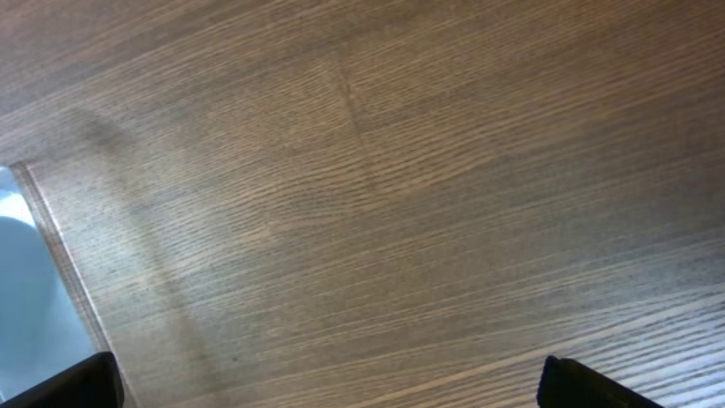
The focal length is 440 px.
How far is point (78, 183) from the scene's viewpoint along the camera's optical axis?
0.299 metres

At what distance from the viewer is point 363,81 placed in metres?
0.284

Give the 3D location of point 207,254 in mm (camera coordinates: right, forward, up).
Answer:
(-106, 293, -35)

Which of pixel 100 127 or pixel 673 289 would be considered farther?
pixel 100 127

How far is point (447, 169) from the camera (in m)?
0.281

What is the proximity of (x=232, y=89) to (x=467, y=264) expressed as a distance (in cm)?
19.1

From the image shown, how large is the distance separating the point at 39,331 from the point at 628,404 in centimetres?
36.6

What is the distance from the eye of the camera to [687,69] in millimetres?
270

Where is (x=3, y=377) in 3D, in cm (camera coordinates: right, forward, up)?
(-26.6, 30.6, -12.8)

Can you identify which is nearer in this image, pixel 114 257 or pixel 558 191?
pixel 558 191

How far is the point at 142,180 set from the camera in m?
0.295

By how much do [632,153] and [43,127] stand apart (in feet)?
1.286

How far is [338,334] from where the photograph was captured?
288 millimetres

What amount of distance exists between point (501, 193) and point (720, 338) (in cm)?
15.7

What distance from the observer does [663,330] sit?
0.901 ft

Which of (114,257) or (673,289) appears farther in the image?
(114,257)

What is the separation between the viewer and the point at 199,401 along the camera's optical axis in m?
0.296

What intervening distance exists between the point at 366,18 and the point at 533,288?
0.661 ft

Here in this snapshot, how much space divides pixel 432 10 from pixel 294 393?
266 millimetres

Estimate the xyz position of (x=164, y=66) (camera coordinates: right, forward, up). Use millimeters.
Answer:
(-135, 292, 93)

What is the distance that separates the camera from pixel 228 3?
288 mm
